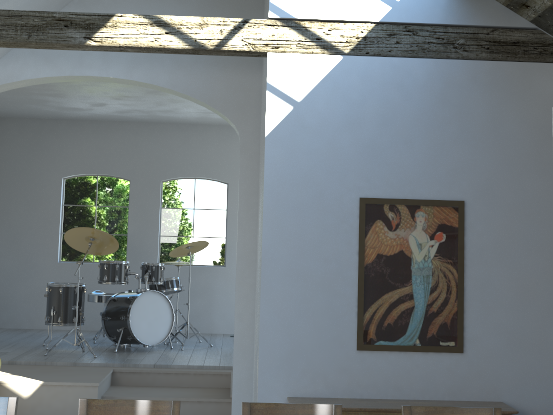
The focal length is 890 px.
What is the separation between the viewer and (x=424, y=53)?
247 inches

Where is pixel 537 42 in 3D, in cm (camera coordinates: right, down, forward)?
(187, -118, 632)

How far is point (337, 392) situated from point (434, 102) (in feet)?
6.96

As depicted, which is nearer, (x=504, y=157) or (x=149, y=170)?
(x=504, y=157)

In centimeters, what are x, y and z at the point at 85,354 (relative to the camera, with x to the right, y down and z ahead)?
(-208, 160, 973)

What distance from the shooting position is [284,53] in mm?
6206

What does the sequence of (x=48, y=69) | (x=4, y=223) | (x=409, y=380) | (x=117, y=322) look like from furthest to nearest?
(x=4, y=223), (x=117, y=322), (x=48, y=69), (x=409, y=380)

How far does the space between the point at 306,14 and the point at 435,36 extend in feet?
3.07

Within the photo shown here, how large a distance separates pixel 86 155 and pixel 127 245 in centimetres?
140

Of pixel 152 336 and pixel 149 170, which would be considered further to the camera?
pixel 149 170

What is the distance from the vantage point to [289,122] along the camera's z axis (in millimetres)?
6186

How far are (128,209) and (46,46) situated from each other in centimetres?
648

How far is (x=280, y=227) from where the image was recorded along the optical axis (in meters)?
6.15

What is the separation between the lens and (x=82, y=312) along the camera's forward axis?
10.2m

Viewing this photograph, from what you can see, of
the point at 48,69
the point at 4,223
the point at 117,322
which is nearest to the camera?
the point at 48,69

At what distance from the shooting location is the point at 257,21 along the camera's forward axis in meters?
6.22

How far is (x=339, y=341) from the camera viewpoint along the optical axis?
614cm

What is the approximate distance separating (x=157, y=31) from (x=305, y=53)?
3.47ft

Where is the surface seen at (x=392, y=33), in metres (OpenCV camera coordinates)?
(0.83, -1.24, 6.27)

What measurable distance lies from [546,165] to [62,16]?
3.57m

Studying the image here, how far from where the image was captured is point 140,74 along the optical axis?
7426mm

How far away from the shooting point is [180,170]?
12.6 m

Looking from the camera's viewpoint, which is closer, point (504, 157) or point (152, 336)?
point (504, 157)
